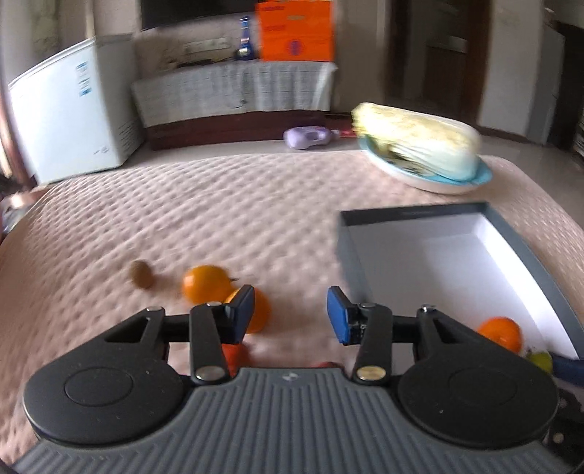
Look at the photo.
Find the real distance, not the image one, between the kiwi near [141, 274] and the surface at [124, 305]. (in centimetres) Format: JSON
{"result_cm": 3.2}

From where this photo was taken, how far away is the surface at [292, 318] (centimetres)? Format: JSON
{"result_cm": 19.2}

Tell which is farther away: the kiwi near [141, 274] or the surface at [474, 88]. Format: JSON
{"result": "surface at [474, 88]"}

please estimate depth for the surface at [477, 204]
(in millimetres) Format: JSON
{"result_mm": 238}

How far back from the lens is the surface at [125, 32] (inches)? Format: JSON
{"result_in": 52.4}

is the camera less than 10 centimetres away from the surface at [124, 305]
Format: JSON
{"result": false}

